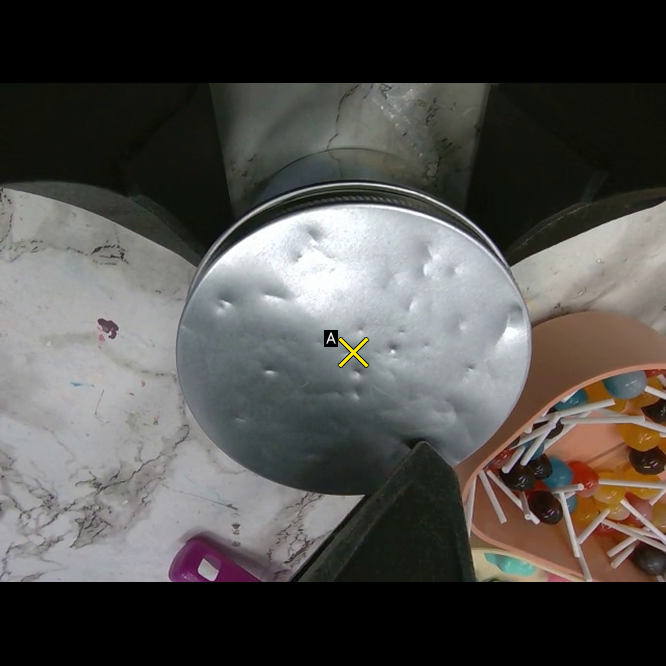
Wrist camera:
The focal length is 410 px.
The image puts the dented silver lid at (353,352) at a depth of 92mm.
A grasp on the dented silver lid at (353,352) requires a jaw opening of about 78mm.
